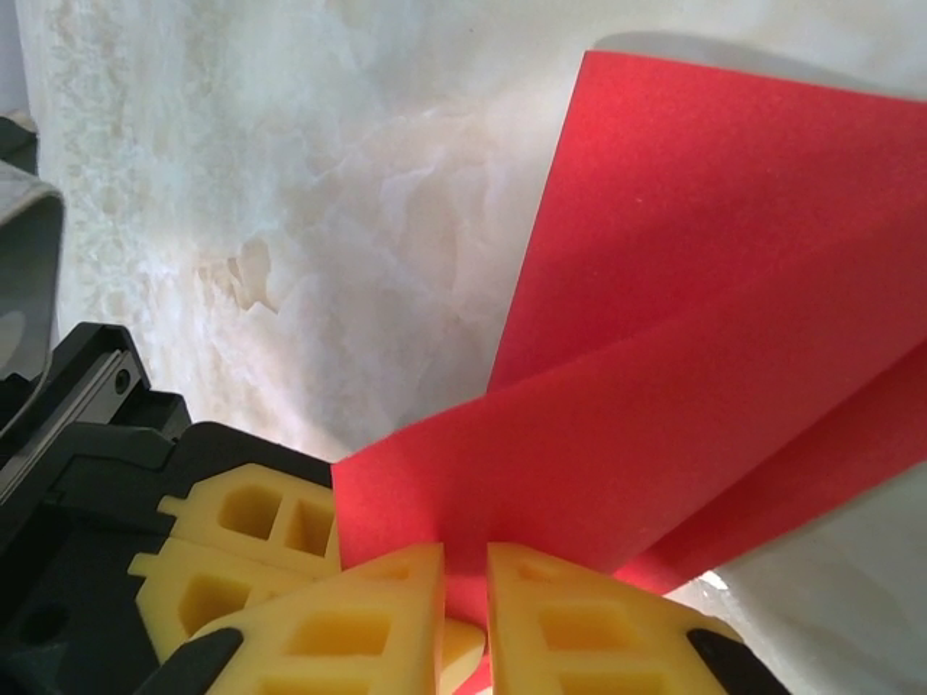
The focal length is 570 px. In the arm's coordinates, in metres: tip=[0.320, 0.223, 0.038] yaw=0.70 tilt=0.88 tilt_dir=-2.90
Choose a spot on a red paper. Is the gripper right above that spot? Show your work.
Red paper: at (722, 293)
Where the gripper would land: (468, 568)
Gap right in the picture ≈ 0.030 m
Gap up in the picture ≈ 0.045 m
Picture right, in the arm's axes = (cos(yaw), sin(yaw)) = (cos(0.70), sin(0.70)) = (0.765, 0.644)
Picture up, in the arm's axes = (-sin(yaw), cos(yaw)) = (-0.644, 0.765)
Move = gap right * picture right + gap up * picture up = 0.030 * (0.765, 0.644) + 0.045 * (-0.644, 0.765) = (-0.006, 0.054) m
Goal = tip + move = (0.320, 0.223) + (-0.006, 0.054) = (0.314, 0.277) m
Distance to move = sqrt((-0.006)^2 + 0.054^2) = 0.054 m
Lined up (within 0.02 m)? 0.054 >= 0.02, so no
